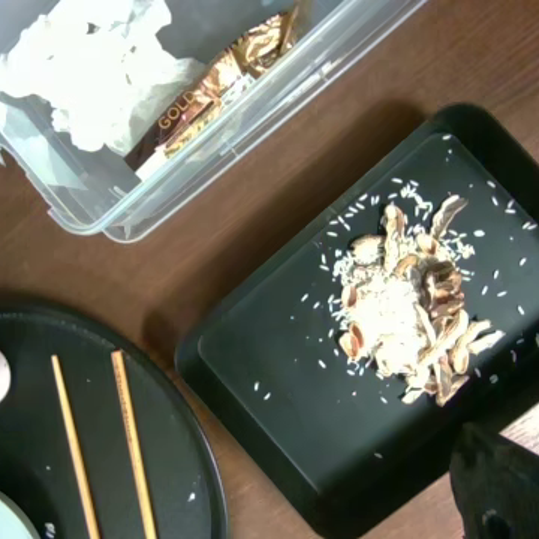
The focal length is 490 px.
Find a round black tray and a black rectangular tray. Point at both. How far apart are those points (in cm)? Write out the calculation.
Round black tray: pixel (36, 330), depth ≈ 39.9 cm
Black rectangular tray: pixel (349, 448), depth ≈ 36.9 cm
Offset across the image ≈ 26.4 cm
Depth offset = 39.9 - 36.9 = 3.0 cm
Total distance = √(offset across the image² + depth offset²) = √(26.4² + 3.0²) = 26.6 cm
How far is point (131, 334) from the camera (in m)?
0.393
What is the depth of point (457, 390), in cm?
35.5
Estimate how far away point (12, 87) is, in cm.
34.6
